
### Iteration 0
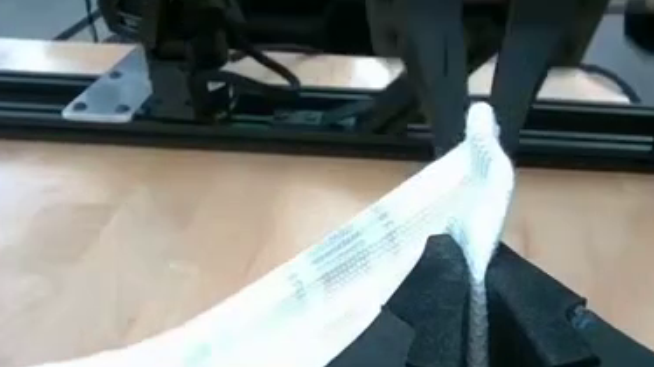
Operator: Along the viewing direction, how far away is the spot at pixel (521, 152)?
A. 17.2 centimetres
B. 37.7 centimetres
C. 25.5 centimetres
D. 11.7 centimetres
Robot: B
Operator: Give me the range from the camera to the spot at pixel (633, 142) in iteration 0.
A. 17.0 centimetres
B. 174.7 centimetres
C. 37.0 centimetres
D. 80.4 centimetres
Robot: C
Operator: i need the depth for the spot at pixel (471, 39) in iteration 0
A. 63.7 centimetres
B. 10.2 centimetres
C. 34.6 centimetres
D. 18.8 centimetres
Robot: D

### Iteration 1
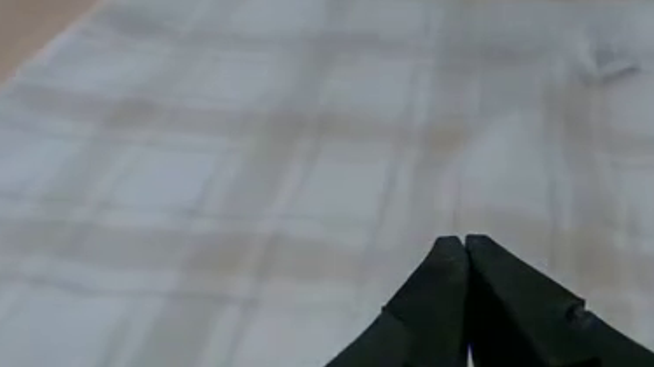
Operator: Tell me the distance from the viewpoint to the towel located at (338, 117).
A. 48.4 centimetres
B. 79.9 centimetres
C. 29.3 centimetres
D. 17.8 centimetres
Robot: C
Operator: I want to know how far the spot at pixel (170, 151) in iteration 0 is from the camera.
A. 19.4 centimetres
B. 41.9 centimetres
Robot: B

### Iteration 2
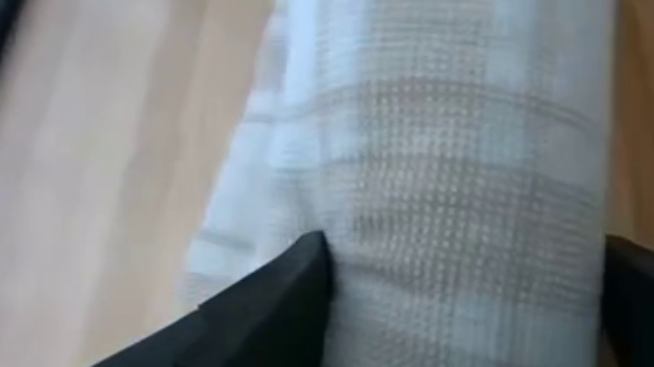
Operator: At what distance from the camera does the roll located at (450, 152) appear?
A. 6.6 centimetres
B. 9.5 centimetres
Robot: B
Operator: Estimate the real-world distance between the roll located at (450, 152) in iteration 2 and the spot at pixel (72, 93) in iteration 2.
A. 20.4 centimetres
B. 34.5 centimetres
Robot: B
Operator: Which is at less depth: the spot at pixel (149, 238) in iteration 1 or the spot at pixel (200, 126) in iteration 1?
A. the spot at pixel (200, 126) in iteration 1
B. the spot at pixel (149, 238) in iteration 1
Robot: B
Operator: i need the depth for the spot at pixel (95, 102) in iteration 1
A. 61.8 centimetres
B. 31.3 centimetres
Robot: B
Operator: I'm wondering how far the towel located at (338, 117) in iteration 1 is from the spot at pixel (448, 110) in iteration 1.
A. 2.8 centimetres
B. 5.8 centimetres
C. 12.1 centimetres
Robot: B
